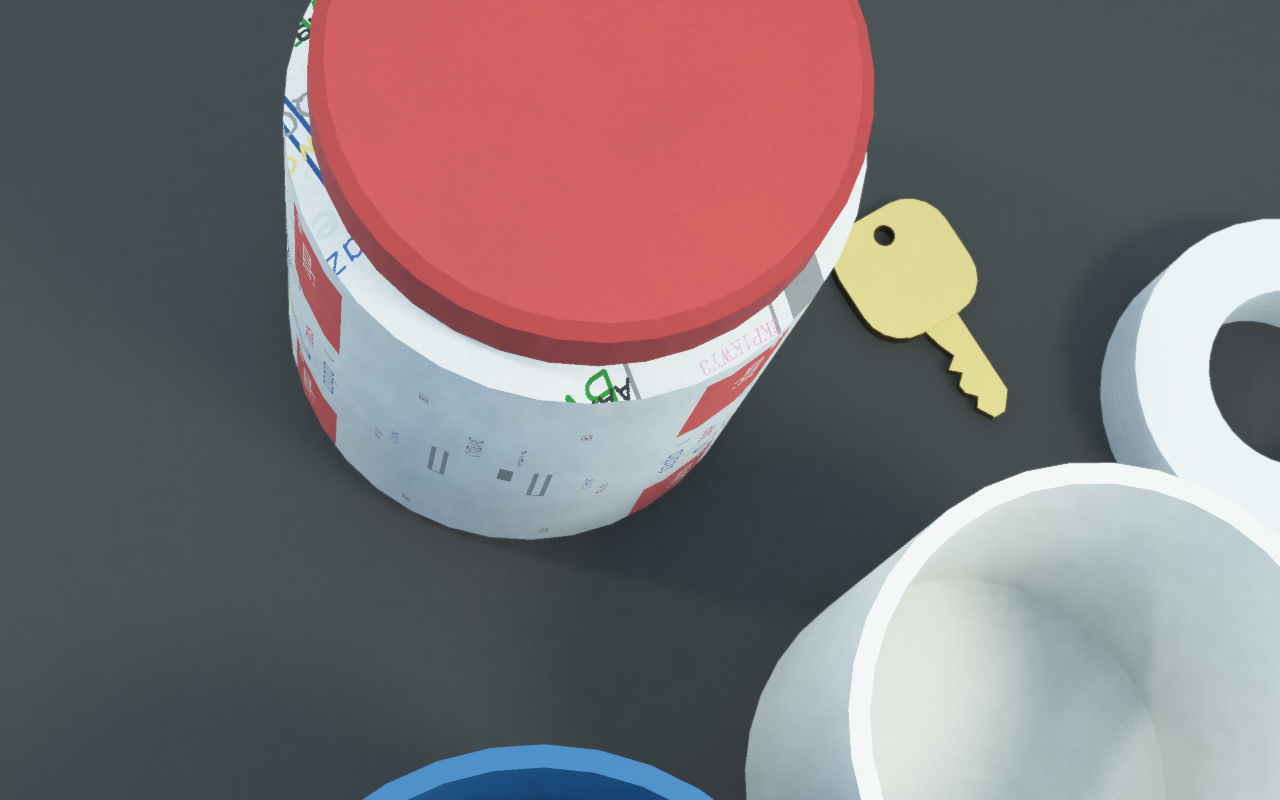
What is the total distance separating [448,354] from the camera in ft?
1.019

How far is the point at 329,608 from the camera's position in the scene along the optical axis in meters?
0.399

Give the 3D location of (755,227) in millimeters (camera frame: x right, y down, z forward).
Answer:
(15, -22, 301)

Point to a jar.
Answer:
(559, 236)

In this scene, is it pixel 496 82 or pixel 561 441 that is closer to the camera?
pixel 496 82

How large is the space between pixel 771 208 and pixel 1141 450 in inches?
5.35

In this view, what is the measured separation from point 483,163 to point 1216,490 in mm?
166

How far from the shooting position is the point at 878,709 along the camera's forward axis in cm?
40.4

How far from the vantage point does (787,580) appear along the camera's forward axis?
0.411 metres

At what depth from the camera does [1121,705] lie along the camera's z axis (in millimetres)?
409

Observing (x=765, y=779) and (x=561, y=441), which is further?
(x=765, y=779)

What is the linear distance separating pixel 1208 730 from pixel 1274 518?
0.139ft

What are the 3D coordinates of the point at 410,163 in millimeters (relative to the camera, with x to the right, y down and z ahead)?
(-29, -30, 297)

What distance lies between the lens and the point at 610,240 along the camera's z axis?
29.8 centimetres

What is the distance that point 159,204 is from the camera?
0.413 meters

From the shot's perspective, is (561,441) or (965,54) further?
(965,54)

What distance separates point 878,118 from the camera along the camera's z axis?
43.6 cm

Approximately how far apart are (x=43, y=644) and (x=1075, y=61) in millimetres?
215
